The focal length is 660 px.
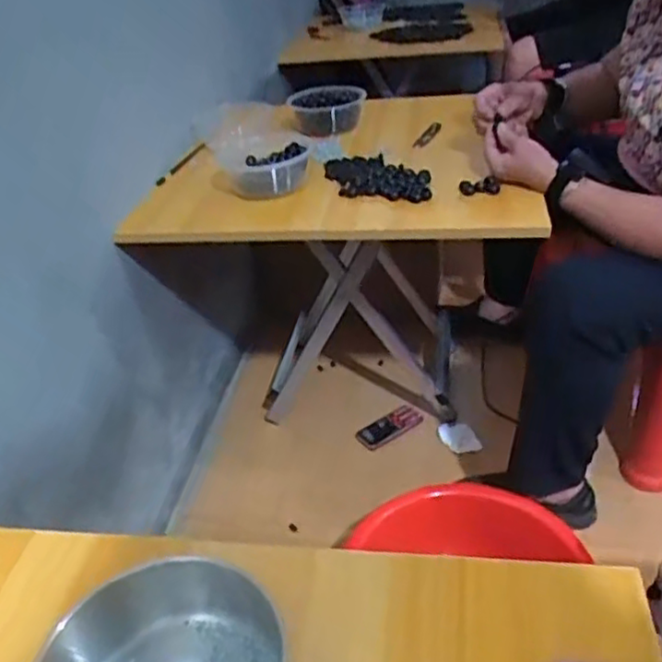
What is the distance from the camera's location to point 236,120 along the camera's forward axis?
122.9 cm

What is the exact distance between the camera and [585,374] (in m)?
1.081

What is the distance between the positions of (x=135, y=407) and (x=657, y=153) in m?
0.819

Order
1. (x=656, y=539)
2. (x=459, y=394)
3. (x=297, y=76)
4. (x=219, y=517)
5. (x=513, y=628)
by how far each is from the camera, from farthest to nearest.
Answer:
(x=297, y=76), (x=459, y=394), (x=219, y=517), (x=656, y=539), (x=513, y=628)

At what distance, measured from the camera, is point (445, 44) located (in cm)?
177.7

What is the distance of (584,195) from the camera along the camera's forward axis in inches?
33.94

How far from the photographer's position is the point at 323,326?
1.422 metres

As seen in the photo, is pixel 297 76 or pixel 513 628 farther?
pixel 297 76

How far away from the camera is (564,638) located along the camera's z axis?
0.398 m

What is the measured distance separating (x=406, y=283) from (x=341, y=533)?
1.756 ft

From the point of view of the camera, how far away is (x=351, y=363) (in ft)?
4.829

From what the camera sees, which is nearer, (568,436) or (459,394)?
(568,436)

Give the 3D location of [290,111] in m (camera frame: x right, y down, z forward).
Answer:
(-0.072, -0.397, 1.197)

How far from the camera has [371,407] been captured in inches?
53.30

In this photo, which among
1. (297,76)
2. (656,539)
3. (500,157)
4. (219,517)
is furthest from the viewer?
(297,76)

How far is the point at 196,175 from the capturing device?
1.097 meters

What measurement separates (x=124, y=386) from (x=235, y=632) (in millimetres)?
647

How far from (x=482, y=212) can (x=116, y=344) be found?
55.9 centimetres

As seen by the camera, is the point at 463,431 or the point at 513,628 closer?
the point at 513,628

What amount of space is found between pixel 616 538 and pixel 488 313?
0.594 m

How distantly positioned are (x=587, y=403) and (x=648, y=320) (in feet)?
0.910

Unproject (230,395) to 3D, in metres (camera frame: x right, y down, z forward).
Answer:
(-0.215, 0.137, 1.415)

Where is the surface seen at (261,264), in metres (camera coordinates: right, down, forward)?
(-0.181, -0.174, 1.726)
